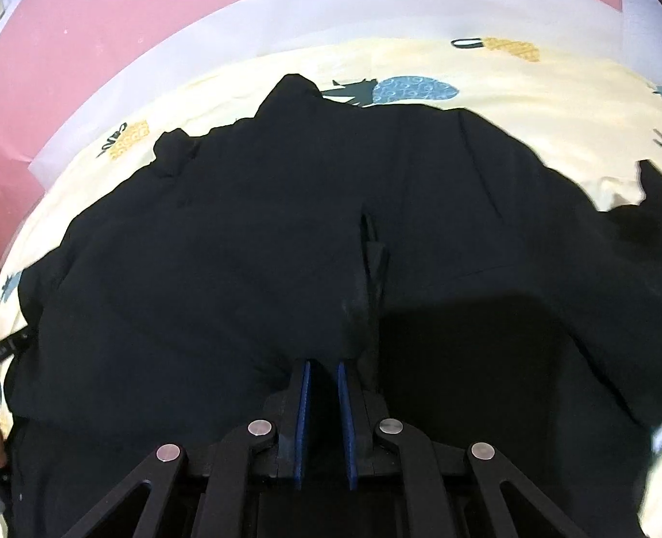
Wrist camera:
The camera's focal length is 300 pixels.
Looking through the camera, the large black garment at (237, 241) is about 15 cm away.
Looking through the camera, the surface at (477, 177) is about 15 cm away.
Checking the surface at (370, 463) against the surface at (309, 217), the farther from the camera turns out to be the surface at (309, 217).
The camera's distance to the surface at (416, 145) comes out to 18 cm.
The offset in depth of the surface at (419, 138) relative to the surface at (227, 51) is -26 cm.
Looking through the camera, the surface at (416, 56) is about 35 cm away.
